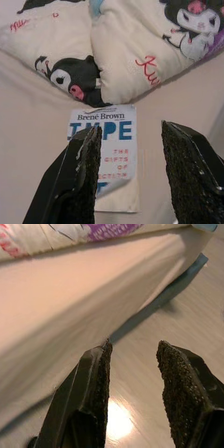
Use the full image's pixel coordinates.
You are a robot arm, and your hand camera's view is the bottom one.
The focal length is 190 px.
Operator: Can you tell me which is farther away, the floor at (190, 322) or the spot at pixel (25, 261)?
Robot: The floor at (190, 322) is farther.
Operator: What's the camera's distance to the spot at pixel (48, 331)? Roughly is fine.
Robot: I'd say 0.39 m.
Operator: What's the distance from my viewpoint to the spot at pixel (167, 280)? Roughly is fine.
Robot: About 0.62 m.
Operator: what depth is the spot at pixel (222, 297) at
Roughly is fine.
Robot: Somewhere near 0.90 m.
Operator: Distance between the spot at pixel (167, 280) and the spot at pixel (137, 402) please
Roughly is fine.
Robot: roughly 0.46 m
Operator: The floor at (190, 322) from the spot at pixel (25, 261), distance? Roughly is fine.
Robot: They're about 0.72 m apart.
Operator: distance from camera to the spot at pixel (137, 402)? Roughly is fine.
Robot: I'd estimate 0.72 m.
